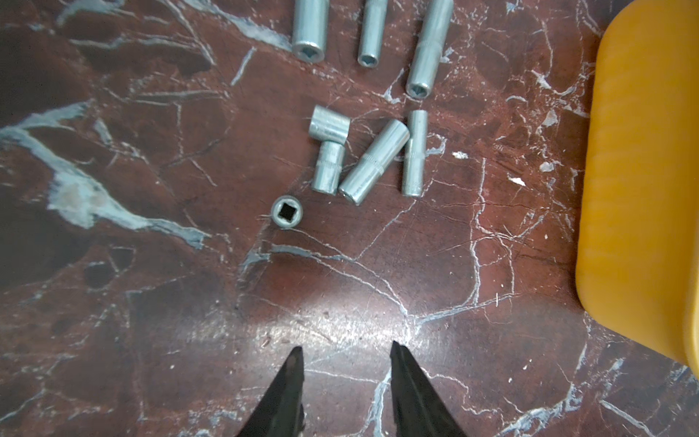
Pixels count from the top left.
What is the direct line distance between the spot at pixel <462, 390> and the spot at pixel <216, 398>? Report lengths in cm.
15.8
What is the direct line distance between the spot at pixel <106, 119> and the spot at pixel <378, 397>? Report lengths in cm.
20.2
What is the direct line distance between the spot at pixel <522, 282> and the spot at pixel <60, 300>? Report lengths in cm.
26.8
Need to know if the spot at pixel <462, 390> is further from the camera than the spot at pixel <173, 292>.
Yes
Estimate how far from the lens the spot at pixel <216, 398> is. Report lengths in cm.
13.1
Estimate the distance between the camera and the spot at pixel <60, 300>. Report lengths in cm.
11.2
